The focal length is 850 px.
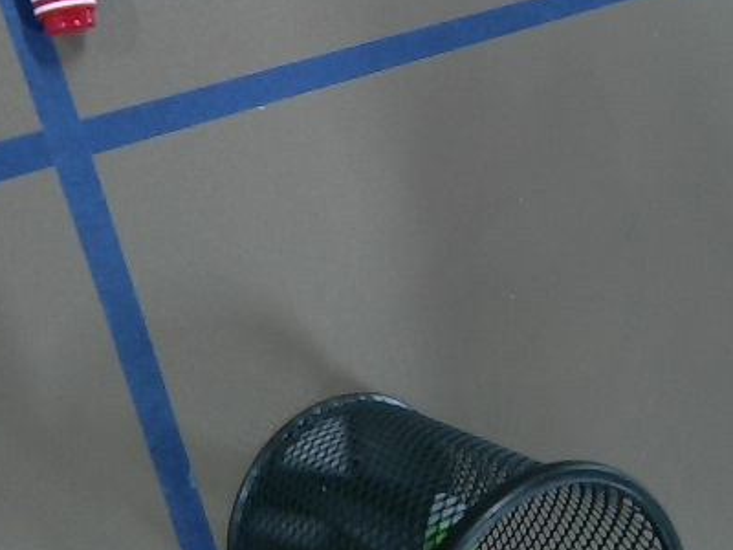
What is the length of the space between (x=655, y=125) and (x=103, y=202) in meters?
0.222

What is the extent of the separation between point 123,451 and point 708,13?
0.287 metres

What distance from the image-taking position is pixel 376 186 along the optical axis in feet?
0.899

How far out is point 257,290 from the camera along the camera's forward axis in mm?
256

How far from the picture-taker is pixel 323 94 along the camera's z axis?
0.858ft

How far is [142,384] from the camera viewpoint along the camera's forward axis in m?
0.240

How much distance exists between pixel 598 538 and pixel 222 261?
0.131 m

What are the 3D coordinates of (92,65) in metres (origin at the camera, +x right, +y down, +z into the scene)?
(-0.074, -0.057, 0.225)

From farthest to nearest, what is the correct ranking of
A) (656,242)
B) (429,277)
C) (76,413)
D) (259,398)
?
(656,242), (429,277), (259,398), (76,413)

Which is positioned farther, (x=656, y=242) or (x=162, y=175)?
(x=656, y=242)

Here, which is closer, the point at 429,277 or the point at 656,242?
the point at 429,277

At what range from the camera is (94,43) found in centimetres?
22.5

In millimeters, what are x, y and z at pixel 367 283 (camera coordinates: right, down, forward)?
(0, 3, 276)

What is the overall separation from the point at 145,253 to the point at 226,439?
61 mm

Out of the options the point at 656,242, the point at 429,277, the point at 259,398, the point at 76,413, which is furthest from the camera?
the point at 656,242

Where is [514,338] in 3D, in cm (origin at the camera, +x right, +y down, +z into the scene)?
(5.3, 2.3, 31.0)

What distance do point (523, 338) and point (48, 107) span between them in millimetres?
181

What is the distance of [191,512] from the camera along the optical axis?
0.824 ft

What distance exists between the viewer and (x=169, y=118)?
237mm

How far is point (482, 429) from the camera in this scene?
1.003 ft

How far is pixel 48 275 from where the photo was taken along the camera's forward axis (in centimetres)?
22.4

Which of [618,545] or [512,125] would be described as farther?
[512,125]

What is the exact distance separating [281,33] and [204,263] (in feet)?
0.240
